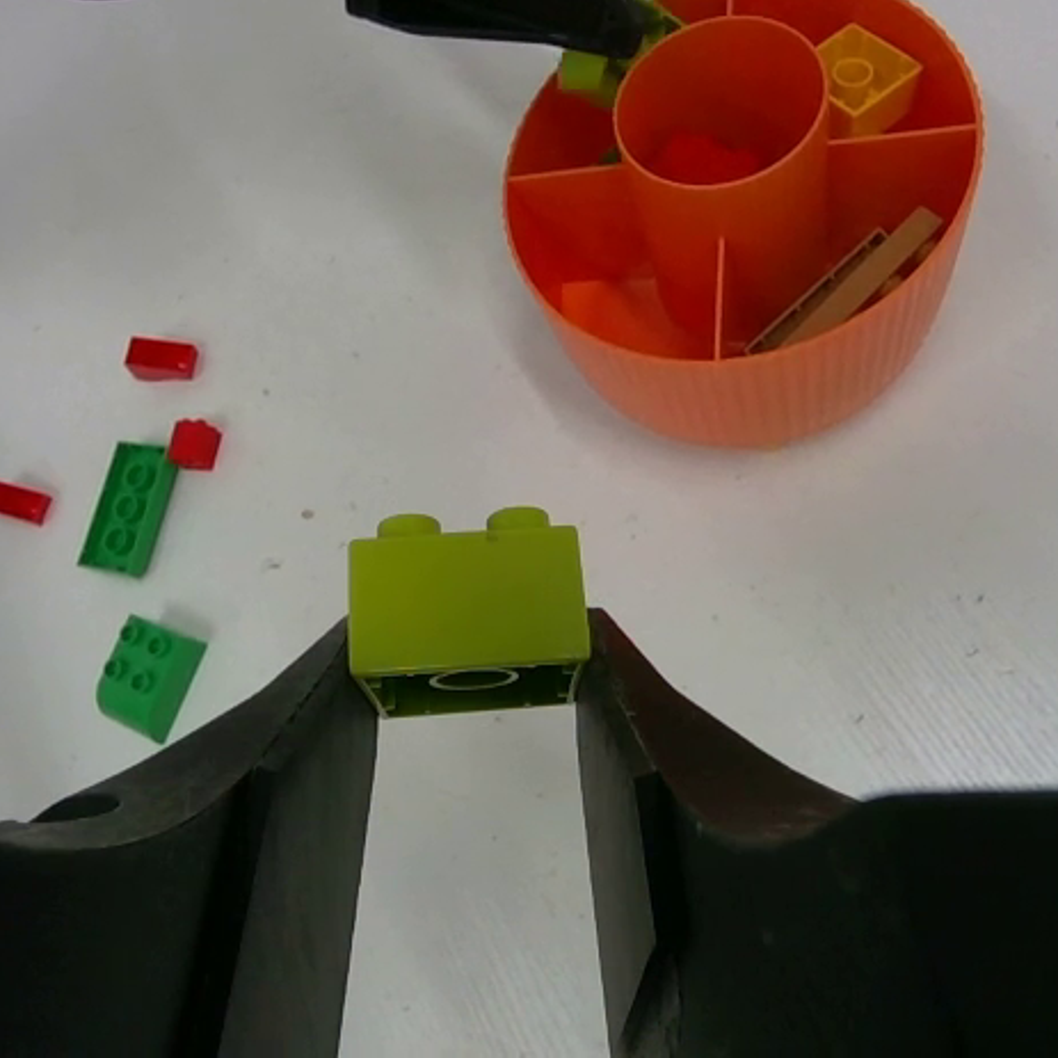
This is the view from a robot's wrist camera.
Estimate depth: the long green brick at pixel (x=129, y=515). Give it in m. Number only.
0.42
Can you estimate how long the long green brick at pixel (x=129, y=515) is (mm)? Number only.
62
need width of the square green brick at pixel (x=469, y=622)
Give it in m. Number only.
0.03
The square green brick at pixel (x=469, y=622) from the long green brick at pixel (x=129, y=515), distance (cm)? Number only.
35
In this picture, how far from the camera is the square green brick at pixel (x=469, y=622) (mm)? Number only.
121
